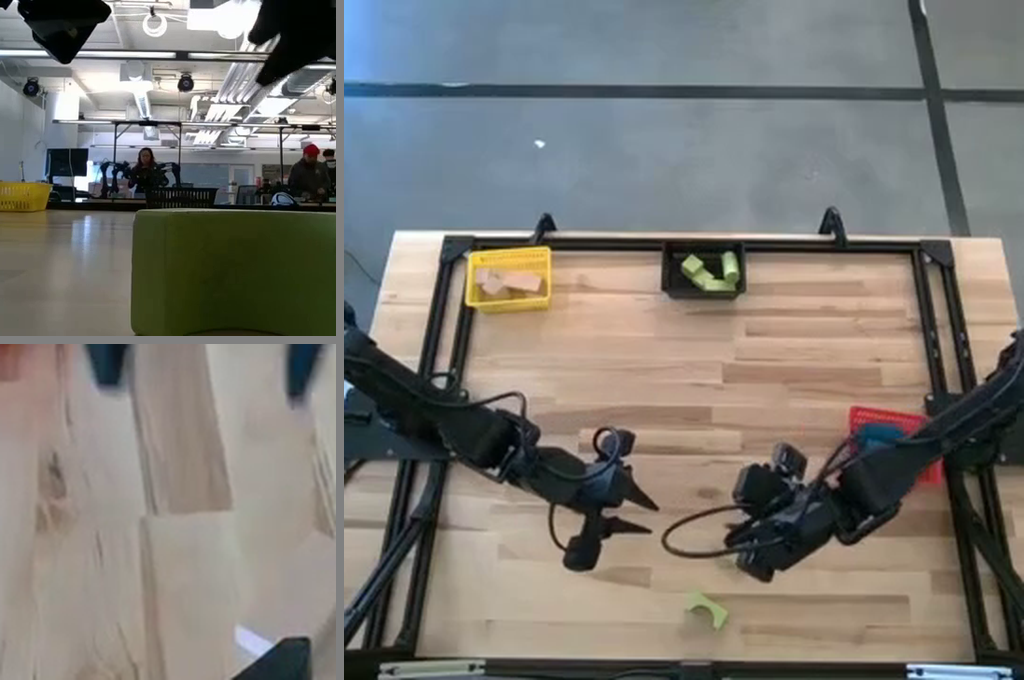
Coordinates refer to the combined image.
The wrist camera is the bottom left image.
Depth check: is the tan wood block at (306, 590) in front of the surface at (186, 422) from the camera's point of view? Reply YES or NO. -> YES
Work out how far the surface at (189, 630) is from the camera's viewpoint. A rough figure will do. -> approx. 30 cm
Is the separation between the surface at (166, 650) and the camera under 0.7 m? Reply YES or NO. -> YES
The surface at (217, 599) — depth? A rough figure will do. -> approx. 31 cm
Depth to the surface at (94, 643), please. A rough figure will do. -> approx. 30 cm
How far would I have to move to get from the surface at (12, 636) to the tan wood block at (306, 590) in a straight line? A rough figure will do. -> approx. 12 cm
